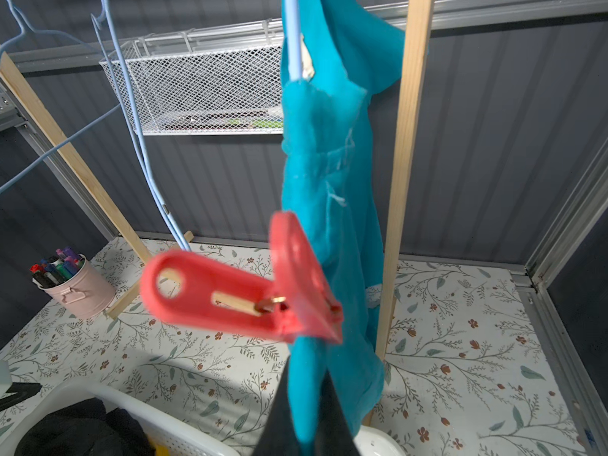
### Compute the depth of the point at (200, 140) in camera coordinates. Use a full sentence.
The range from the camera to the point at (200, 140) is 57.8 cm.

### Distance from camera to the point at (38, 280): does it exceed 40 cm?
yes

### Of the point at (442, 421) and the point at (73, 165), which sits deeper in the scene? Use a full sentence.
Depth comparison of the point at (442, 421) and the point at (73, 165): the farther is the point at (73, 165).

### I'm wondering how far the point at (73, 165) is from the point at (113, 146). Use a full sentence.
The segment joining the point at (113, 146) and the point at (73, 165) has a length of 19.8 cm.

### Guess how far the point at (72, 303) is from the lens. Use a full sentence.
The point at (72, 303) lies at roughly 58.2 cm from the camera.

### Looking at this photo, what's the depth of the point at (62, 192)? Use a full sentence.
The point at (62, 192) has a depth from the camera of 72.7 cm.

